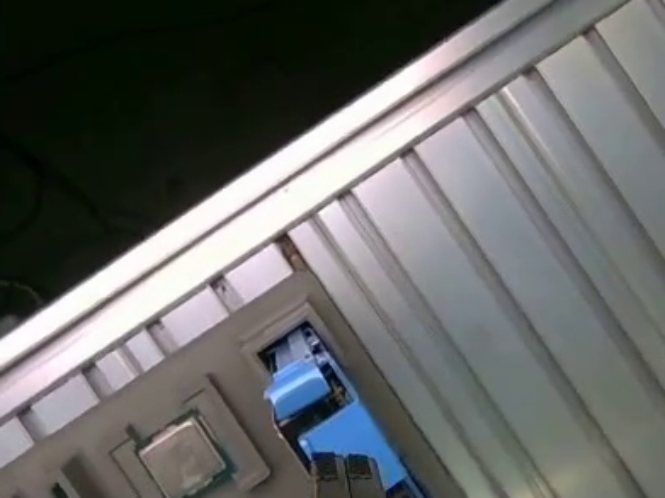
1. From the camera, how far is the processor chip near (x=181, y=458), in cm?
approximately 32.6 cm
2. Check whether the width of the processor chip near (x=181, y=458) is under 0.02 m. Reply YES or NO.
NO
